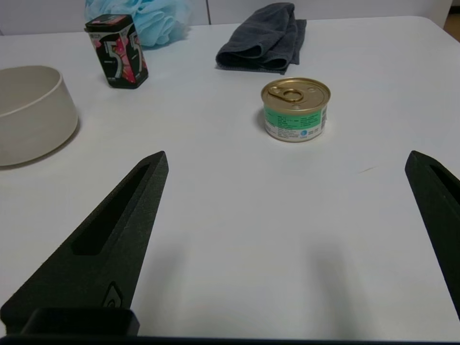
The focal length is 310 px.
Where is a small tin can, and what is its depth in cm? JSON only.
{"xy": [295, 97], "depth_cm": 30.8}
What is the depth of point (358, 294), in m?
0.190
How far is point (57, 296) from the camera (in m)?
0.067
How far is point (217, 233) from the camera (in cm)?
23.0
